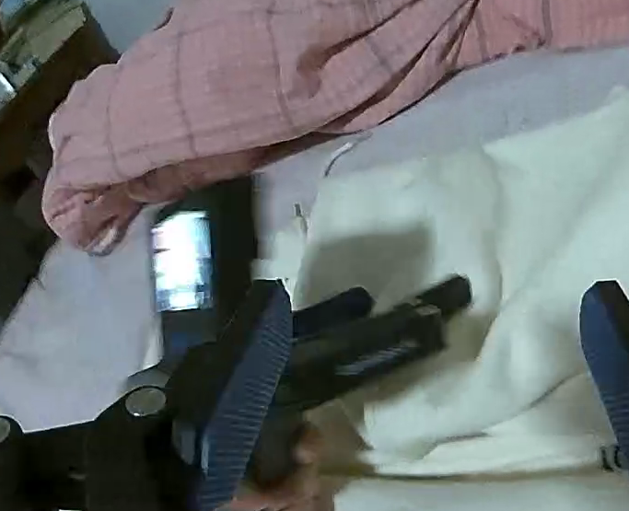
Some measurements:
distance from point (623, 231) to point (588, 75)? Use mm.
191
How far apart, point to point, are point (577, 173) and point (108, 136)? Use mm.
521
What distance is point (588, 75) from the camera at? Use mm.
416
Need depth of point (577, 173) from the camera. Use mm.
344
